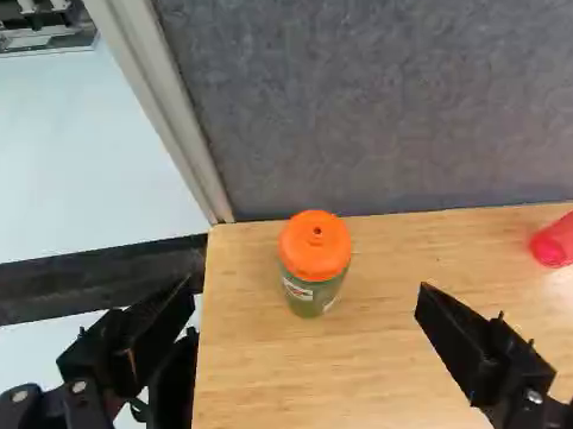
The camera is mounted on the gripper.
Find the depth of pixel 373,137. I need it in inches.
Close to 14.4 inches.

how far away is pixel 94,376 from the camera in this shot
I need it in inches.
I'd say 4.2 inches.

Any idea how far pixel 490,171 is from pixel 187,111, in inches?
About 17.9 inches apart.

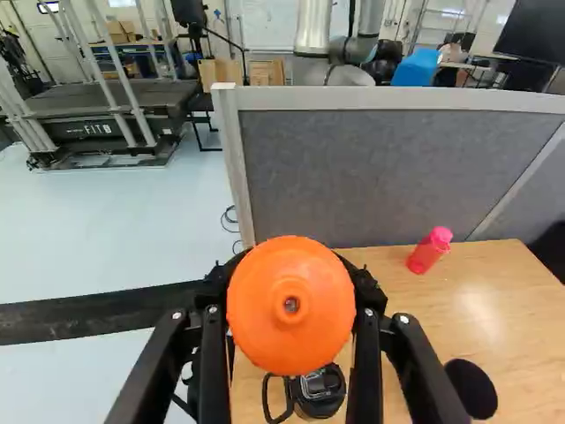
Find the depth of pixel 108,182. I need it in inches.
Close to 83.5 inches.

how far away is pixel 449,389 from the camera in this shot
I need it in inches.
I'd say 3.3 inches.

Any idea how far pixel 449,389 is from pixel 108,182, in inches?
About 111.1 inches apart.

